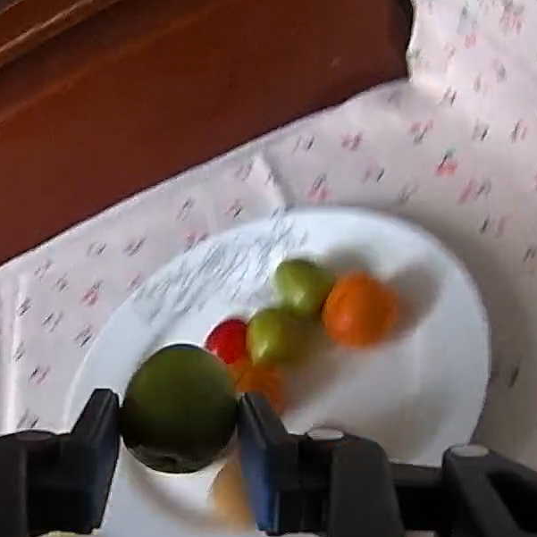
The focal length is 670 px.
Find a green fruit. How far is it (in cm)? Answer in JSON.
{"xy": [180, 409], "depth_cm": 13.6}
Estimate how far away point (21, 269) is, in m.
0.469
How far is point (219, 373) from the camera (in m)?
0.143
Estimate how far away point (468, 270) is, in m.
0.297
